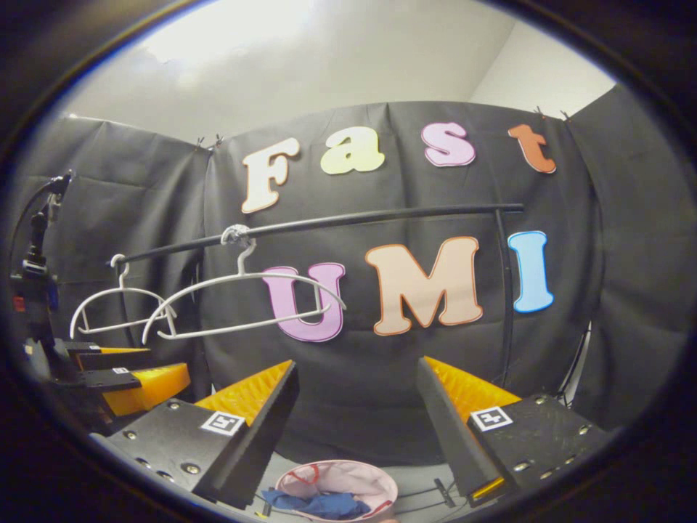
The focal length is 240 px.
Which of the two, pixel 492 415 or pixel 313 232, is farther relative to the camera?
pixel 313 232

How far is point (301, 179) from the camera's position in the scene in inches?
31.40

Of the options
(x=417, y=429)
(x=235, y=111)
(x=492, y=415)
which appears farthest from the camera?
(x=235, y=111)

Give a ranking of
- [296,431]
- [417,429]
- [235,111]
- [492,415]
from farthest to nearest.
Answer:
[235,111] → [296,431] → [417,429] → [492,415]

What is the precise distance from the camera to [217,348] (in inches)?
31.37

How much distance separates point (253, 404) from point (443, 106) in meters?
1.164

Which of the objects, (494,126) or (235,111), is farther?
(235,111)

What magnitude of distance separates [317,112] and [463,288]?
1016 mm

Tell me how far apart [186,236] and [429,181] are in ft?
3.121

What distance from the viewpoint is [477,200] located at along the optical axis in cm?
66.5

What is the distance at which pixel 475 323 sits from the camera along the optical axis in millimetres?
630

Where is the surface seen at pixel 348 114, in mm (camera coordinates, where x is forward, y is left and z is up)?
(813, 5, 719)

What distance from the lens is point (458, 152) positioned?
27.44 inches

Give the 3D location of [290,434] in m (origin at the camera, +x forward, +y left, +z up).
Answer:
(0.713, 0.263, -0.840)

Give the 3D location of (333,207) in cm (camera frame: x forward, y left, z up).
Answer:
(75.8, 5.0, 20.6)

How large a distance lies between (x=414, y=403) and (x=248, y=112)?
1.674m

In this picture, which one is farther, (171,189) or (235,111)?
(235,111)

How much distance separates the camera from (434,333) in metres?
0.656

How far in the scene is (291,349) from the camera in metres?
0.746

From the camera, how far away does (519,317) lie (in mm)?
587

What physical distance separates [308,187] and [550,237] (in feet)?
2.953

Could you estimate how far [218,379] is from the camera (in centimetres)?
77.9

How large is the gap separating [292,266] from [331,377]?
0.453 m
